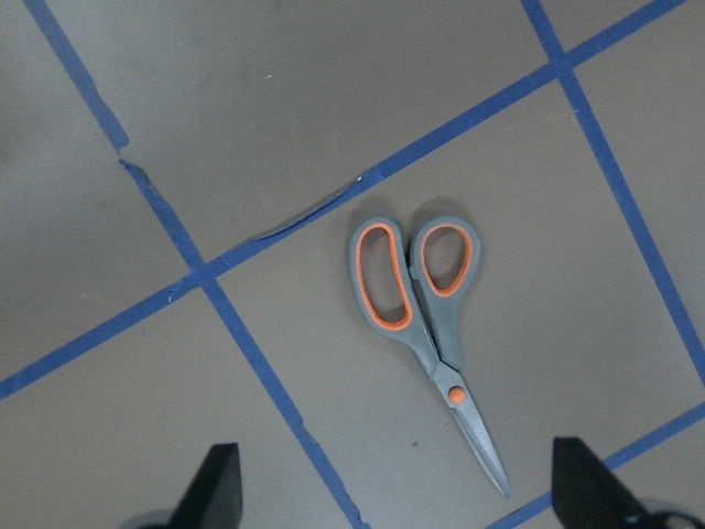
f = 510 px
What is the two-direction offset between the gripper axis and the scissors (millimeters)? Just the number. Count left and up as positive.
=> (-32, 4)
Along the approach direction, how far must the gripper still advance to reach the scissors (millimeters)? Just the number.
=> 147
